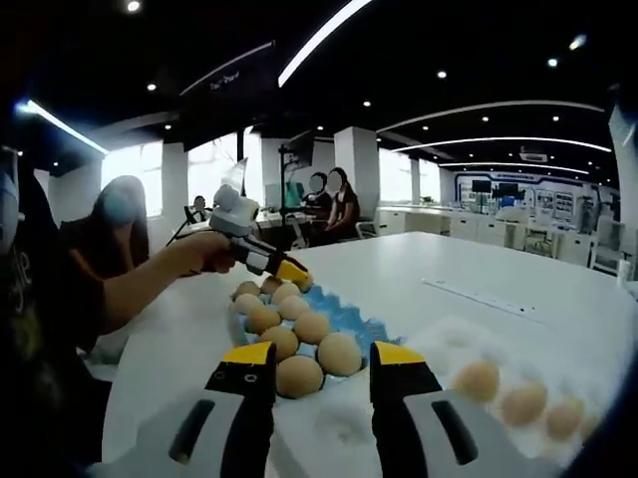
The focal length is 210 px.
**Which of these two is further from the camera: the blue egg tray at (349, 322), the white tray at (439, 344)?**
blue egg tray

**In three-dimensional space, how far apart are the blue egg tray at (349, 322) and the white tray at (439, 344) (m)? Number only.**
0.117

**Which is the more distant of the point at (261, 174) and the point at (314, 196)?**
point at (261, 174)

